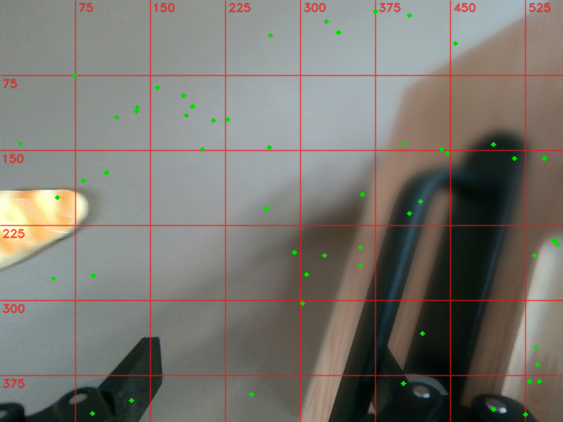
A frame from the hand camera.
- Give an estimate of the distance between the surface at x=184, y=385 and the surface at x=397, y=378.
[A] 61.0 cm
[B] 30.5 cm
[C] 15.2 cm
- B
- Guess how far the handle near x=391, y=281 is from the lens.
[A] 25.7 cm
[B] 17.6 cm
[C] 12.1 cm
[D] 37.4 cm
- C
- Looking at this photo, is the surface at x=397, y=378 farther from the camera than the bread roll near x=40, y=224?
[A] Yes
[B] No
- B
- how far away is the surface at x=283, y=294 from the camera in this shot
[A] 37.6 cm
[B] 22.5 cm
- A
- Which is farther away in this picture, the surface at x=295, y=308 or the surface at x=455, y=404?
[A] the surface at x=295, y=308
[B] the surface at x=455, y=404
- A
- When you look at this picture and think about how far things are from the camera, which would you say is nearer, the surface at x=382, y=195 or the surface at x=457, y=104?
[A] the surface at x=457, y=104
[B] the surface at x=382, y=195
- A
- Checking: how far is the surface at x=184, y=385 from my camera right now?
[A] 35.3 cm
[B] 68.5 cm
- A
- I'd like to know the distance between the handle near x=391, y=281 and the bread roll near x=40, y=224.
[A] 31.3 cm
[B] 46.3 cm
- A
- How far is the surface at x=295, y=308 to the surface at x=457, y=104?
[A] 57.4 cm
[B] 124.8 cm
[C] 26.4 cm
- C
